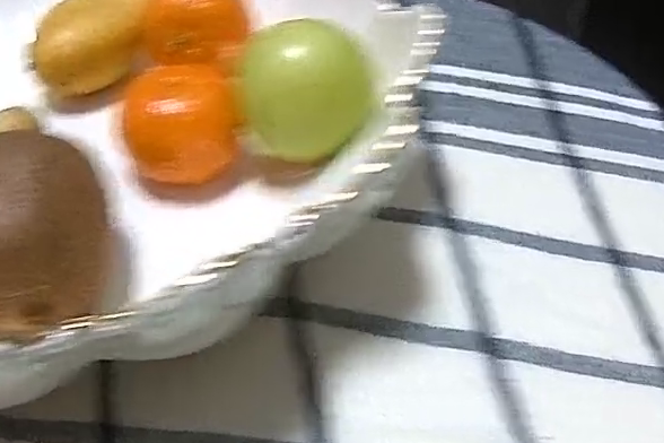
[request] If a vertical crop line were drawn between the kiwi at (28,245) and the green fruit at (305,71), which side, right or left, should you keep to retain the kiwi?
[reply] left
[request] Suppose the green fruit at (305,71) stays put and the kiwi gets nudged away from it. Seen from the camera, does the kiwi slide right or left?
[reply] left
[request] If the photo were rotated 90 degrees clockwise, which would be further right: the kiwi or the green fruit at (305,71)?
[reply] the green fruit
